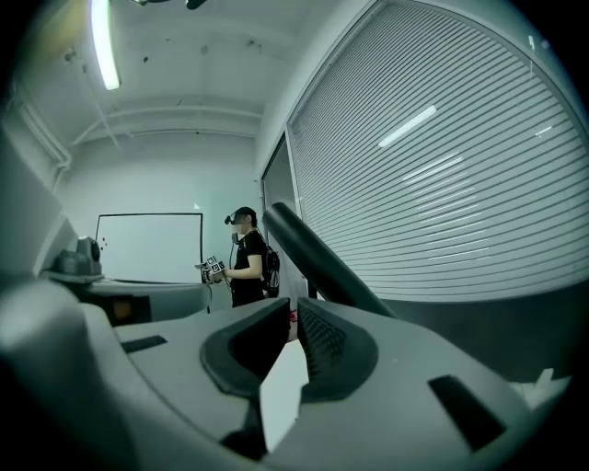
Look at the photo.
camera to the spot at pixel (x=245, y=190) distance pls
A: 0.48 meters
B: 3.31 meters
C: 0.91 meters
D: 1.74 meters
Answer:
D
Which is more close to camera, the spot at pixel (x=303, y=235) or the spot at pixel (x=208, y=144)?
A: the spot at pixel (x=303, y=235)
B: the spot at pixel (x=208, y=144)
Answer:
A
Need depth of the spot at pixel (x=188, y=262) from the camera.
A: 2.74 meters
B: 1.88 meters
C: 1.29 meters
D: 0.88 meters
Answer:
C
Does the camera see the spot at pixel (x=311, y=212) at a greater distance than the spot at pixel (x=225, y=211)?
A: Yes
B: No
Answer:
B
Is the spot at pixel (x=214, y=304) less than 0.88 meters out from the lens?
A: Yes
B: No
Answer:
B
